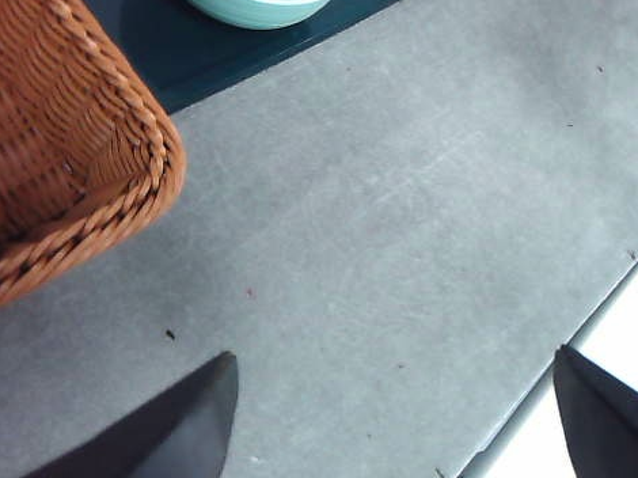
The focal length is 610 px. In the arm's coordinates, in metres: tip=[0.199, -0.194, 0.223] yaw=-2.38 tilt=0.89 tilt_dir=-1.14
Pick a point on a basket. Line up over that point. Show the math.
Basket: at (82, 155)
Going straight down, the gripper lands at: (239, 461)
Offset right in the image ~ -0.091 m
Offset up in the image ~ 0.127 m
Image right, in the arm's axes = (cos(yaw), sin(yaw)) = (cos(-2.38), sin(-2.38)) = (-0.724, -0.690)
Image up, in the arm's axes = (-sin(yaw), cos(yaw)) = (0.690, -0.724)
Move = offset right * image right + offset up * image up = -0.091 * (-0.724, -0.690) + 0.127 * (0.690, -0.724) = (0.154, -0.029) m
New position = tip + move = (0.199, -0.194) + (0.154, -0.029) = (0.353, -0.223) m
Length of the move = sqrt(0.154**2 + (-0.029)**2) = 0.157 m
Already lined up (within 0.02 m)? 0.157 >= 0.02, so no
